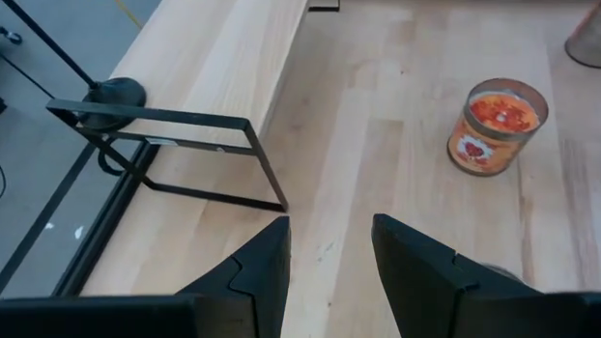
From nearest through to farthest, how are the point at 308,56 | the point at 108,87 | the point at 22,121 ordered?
1. the point at 108,87
2. the point at 308,56
3. the point at 22,121

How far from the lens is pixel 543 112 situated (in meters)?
0.317

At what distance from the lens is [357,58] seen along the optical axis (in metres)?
0.512

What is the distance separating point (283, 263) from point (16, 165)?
2.202m

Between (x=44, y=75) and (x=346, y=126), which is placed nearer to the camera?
(x=346, y=126)

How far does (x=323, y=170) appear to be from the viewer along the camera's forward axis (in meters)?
0.419

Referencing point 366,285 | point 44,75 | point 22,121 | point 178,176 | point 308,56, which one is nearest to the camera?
point 366,285

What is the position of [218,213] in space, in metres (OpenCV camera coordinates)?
(-0.107, 0.059, 0.409)

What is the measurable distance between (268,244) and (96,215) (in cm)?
42.8

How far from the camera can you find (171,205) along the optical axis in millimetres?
425

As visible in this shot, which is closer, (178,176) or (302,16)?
(302,16)

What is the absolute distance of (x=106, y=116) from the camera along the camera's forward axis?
0.300m

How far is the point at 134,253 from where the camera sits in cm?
39.8

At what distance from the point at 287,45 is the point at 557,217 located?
353 mm

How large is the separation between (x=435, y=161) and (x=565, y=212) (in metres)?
0.148

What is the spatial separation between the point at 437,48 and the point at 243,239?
0.415 meters

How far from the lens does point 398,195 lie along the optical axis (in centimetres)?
38.6

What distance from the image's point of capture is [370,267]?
0.349m

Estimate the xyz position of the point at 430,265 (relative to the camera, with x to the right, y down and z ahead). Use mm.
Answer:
(29, 21, 68)

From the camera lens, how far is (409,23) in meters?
0.533

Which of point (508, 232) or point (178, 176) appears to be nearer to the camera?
point (508, 232)

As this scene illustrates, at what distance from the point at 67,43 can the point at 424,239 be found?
2809 mm

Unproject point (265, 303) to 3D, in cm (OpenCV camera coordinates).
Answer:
(-0.8, 2.9, 6.7)
